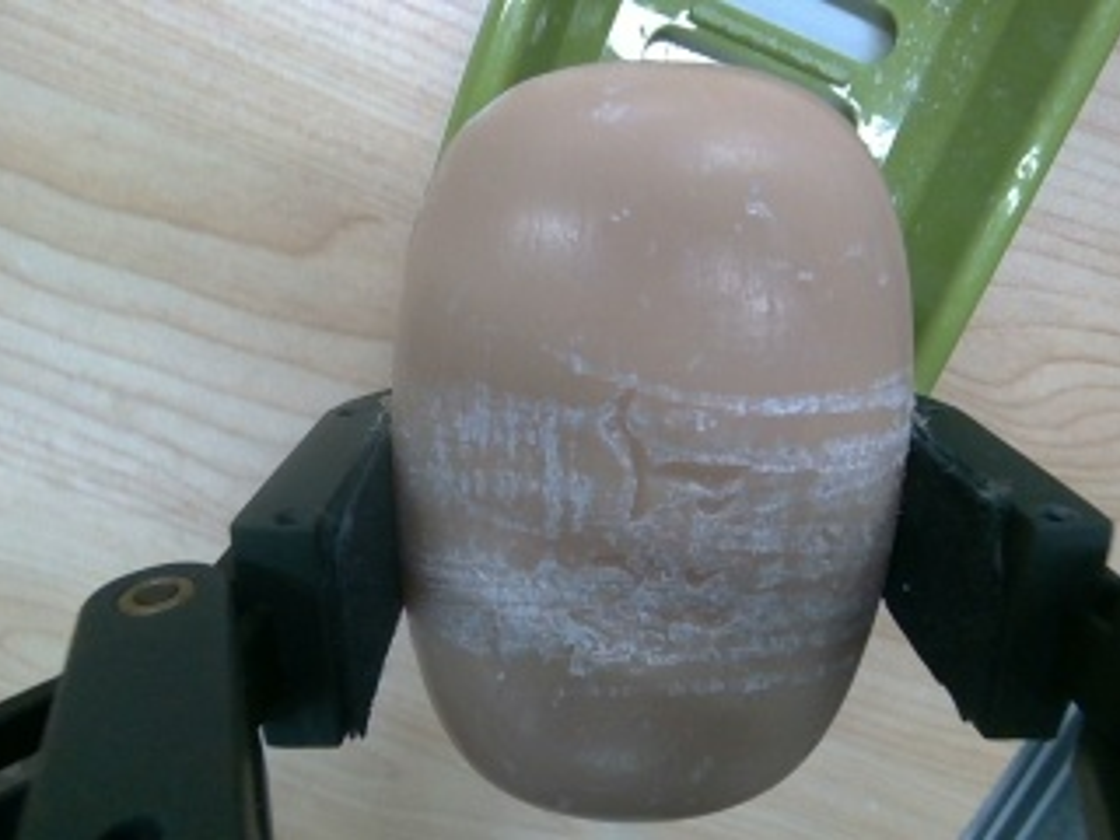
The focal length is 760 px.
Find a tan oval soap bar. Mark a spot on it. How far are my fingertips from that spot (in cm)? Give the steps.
Where the fingertips would meet: pixel (653, 463), depth ≈ 11.2 cm
Tan oval soap bar: pixel (649, 435), depth ≈ 6.9 cm
Forward = object depth - fingertip depth = 6.9 - 11.2 = -4.3 cm
Right of the fingertips ≈ -0.4 cm
Down from the fingertips ≈ -0.5 cm
Distance = √(forward² + right² + down²) = √((-4.3)² + (-0.4)² + (-0.5)²) = 4.3 cm
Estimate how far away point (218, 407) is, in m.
0.167
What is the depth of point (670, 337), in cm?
6.7
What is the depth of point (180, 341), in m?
0.162
